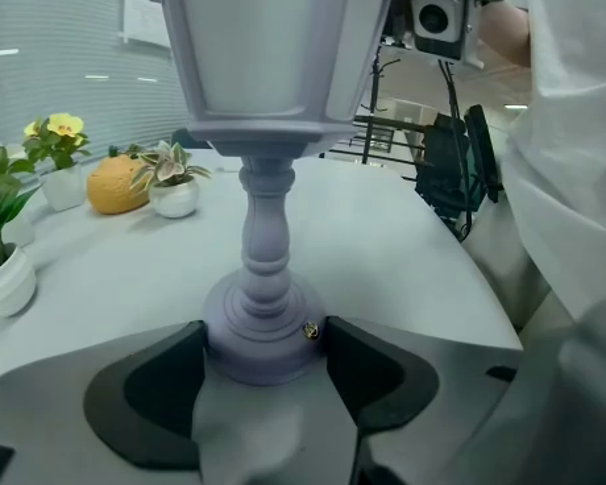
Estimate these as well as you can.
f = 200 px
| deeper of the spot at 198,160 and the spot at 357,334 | the spot at 198,160 |
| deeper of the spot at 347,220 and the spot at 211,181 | the spot at 211,181 |
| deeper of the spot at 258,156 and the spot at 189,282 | the spot at 189,282 |
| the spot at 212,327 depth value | 10 centimeters |
